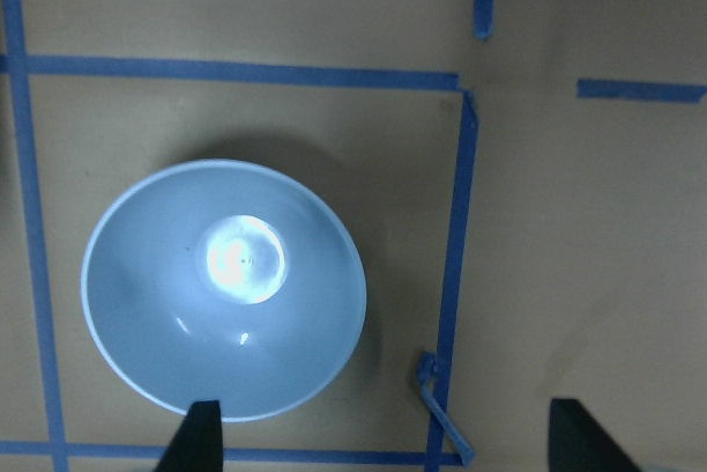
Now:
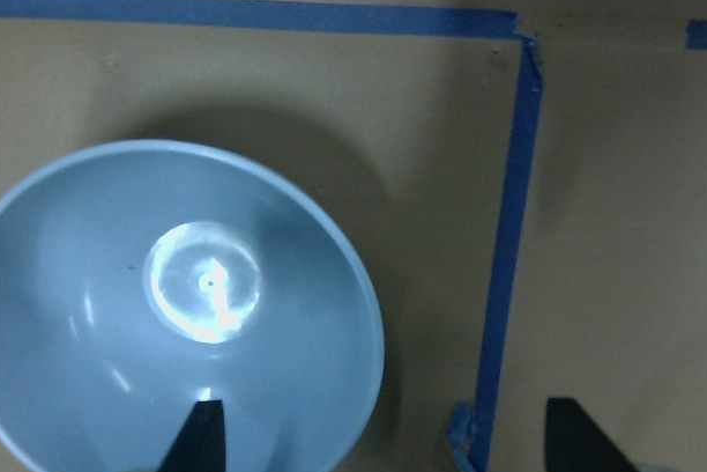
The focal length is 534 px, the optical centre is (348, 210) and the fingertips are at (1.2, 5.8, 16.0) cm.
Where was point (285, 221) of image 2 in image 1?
[301, 216]
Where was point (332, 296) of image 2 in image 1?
[332, 270]
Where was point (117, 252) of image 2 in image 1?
[179, 238]
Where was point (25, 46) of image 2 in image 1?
[121, 95]
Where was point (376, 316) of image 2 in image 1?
[362, 285]
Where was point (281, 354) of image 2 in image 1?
[295, 311]
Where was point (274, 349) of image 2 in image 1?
[290, 308]
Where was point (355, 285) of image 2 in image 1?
[349, 262]
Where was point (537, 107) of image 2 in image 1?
[475, 137]
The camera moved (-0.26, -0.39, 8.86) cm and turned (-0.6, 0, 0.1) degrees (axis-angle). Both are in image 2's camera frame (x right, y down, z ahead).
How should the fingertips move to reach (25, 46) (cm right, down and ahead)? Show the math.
In image 1: (121, 95)
Lens distortion: small
With the camera's turn undone = (121, 95) rotated by (0.6, 0, -0.1) degrees = (120, 90)
Shift in x = 120 - 25 = 95 px
Pixels from centre = 120 - 348 = -228 px
Depth = (focal length × move right - pixels from centre × move ahead) / shift = (534 × (-0.26) - (-228) × 8.86) / 95 = (-138.84 - (-2020.08)) / 95 = 1881.24 / 95 = 19.8 cm
Right of the camera = (x - centre x) × depth / focal length = (25 - 348) × 19.8 / 534 = -12.0 cm
Down from the camera = (y - centre y) × depth / focal length = (46 - 210) × 19.8 / 534 = -6.1 cm
From the fingertips = (right, down, depth) - fingertips = (-12.0, -6.1, 19.8) - (1.2, 5.8, 16.0) = (-13.2, -11.9, 3.8) cm
Is that point where the fingertips would close? no
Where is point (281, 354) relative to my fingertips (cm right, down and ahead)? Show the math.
In image 1: (295, 311)
Lens distortion: small
With the camera's turn undone = (295, 311) rotated by (0.6, 0, -0.1) degrees = (295, 305)
Shift in y = 305 - 354 = -49 px
Pixels from centre = 305 - 210 = 95 px
Depth = (focal length × move down - pixels from centre × move ahead) / shift = (534 × (-0.39) - 95 × 8.86) / (-49) = (-208.26 - 841.7) / (-49) = -1049.96 / (-49) = 21.4 cm
Right of the camera = (x - centre x) × depth / focal length = (281 - 348) × 21.4 / 534 = -2.7 cm
Down from the camera = (y - centre y) × depth / focal length = (354 - 210) × 21.4 / 534 = 5.8 cm
From the fingertips = (right, down, depth) - fingertips = (-2.7, 5.8, 21.4) - (1.2, 5.8, 16.0) = (-3.9, 0.0, 5.4) cm
Is that point where the fingertips would close? no
